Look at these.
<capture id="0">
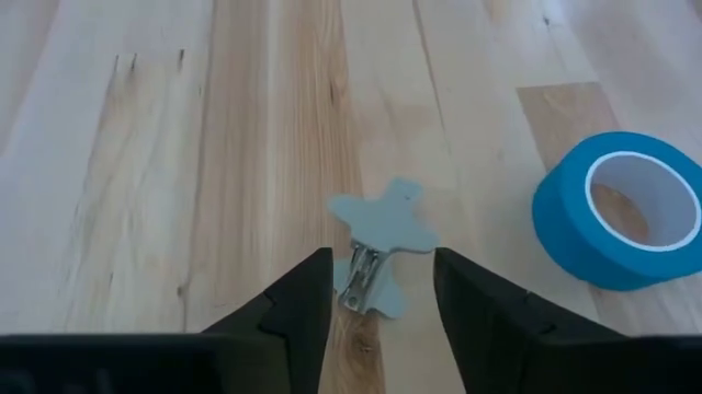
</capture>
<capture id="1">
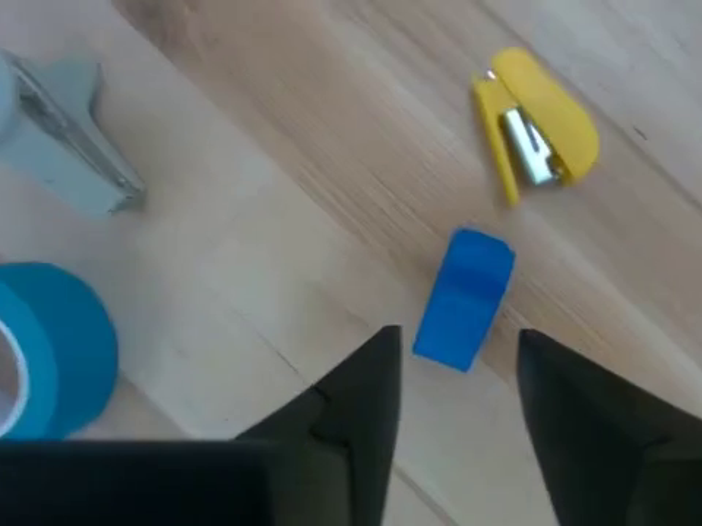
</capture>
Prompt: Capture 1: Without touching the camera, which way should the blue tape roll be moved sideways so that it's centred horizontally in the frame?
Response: Right

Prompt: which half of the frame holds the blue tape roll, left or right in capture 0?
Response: Right

